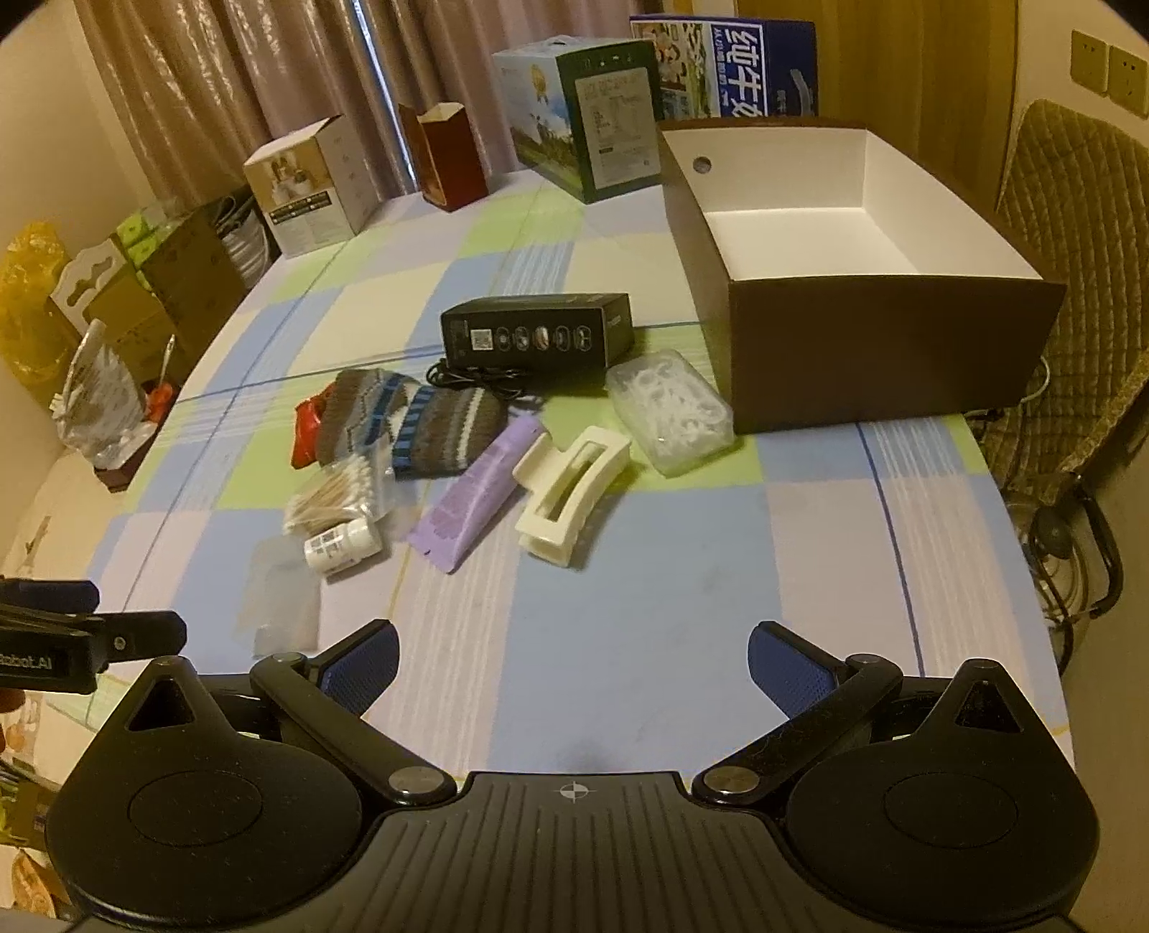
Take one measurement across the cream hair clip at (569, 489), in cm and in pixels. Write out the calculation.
Physical size ≈ 5.1 cm
Opposite edges: (522, 461), (597, 506)
Size in pixels = √((597 − 522)² + (506 − 461)²) = 87 px
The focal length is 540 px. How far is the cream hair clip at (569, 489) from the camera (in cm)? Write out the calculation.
Depth = focal length × physical size / size in pixels = 540 × 5.1 / 87 = 31.7 cm
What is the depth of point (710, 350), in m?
0.376
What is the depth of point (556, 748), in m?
0.245
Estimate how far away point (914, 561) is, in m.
0.262
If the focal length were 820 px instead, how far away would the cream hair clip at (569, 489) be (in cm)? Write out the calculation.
Depth = focal length × physical size / size in pixels = 820 × 5.1 / 87 = 48.1 cm
